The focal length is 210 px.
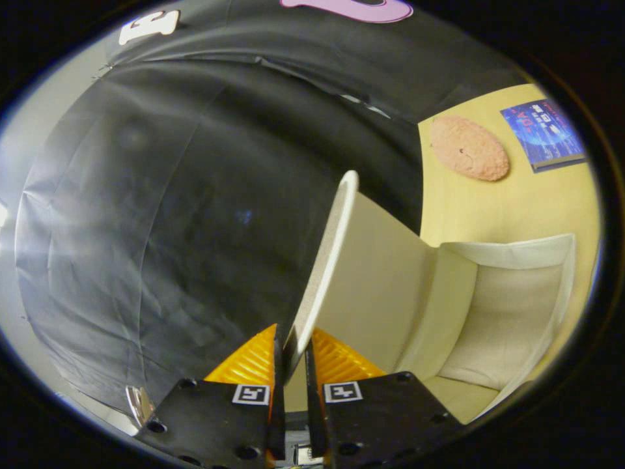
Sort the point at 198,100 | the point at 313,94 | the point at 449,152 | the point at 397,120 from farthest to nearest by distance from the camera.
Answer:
the point at 397,120
the point at 313,94
the point at 198,100
the point at 449,152

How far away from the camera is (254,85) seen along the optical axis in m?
0.457

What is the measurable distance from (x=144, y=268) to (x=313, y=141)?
54.2cm

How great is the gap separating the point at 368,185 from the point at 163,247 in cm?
53.3

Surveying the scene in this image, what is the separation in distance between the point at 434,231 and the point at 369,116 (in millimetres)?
444

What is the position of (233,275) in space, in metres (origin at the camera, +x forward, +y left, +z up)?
(0.431, 0.170, -0.102)

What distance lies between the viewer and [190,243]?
40.5cm

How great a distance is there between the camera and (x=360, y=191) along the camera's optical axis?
1.758ft

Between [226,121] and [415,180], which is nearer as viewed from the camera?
[226,121]

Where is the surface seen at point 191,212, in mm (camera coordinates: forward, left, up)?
(408, 259, 57)

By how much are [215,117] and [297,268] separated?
48.0cm

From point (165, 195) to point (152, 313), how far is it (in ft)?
1.051

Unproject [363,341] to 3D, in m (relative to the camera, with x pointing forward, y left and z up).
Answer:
(0.157, -0.046, -0.102)

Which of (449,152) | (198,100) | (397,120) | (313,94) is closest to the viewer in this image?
(449,152)

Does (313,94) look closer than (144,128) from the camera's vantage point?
No

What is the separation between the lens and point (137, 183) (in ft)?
1.192

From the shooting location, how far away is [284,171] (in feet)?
1.554

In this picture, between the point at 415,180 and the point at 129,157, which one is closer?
the point at 129,157

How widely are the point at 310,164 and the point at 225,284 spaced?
376 mm

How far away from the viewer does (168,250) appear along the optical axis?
1.273 ft

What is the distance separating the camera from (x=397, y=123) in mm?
582

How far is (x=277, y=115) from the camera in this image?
1.564ft

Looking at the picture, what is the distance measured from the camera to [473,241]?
13.01 inches
